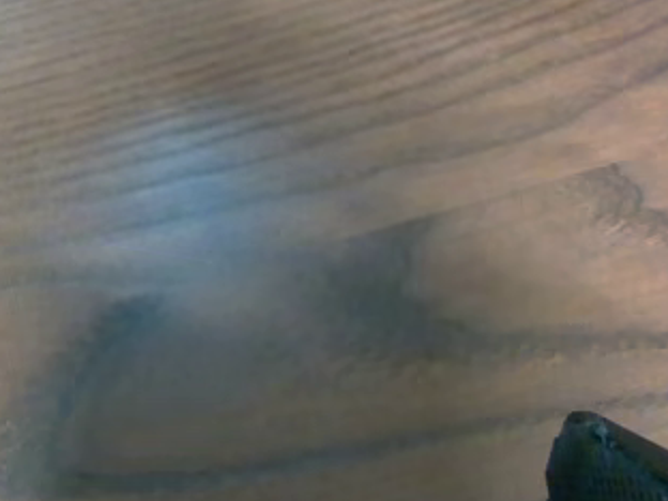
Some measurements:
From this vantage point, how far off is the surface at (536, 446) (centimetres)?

Depth: 18.0cm.

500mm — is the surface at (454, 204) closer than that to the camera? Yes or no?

yes

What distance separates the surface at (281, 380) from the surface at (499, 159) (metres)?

0.090m

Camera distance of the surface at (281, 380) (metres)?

0.177m, roughly.

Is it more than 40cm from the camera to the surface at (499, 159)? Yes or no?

no

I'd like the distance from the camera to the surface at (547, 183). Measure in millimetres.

Approximately 208mm.

